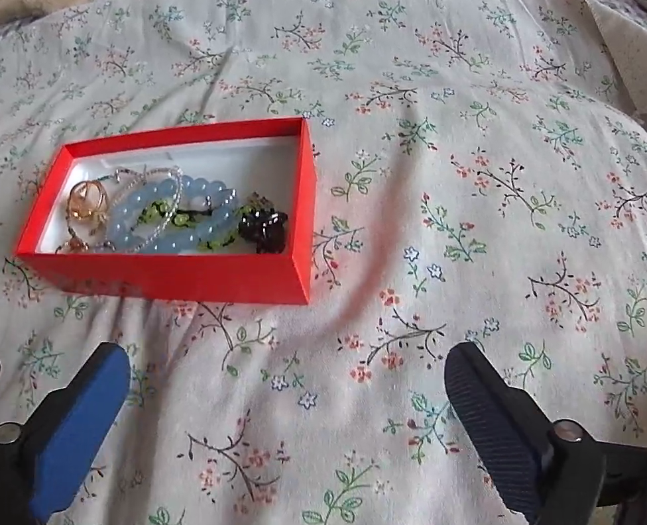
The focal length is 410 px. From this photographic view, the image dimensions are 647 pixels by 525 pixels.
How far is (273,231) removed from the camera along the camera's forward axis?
0.643ft

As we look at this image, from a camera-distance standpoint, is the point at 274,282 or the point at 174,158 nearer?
the point at 274,282

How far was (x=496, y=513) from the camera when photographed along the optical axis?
164 mm

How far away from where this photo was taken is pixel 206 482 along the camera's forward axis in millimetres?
179

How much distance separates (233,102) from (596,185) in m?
0.300

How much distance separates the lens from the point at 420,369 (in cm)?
20.8

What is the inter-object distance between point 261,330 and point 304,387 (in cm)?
4.1

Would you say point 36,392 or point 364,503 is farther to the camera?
point 36,392

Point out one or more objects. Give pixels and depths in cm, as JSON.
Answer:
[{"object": "dark little charm", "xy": [263, 229], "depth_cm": 19.4}]

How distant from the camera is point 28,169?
30.2 centimetres

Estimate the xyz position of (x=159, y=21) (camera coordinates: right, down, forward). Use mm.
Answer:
(-187, -279, 385)

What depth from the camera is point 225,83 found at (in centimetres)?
33.6

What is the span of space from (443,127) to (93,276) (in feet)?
0.866

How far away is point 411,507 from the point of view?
0.555ft

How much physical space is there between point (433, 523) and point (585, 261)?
182 millimetres

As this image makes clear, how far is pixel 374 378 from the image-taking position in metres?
0.209

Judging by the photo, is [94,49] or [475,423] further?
[94,49]

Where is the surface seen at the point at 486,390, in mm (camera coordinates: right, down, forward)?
(39, 31, 89)
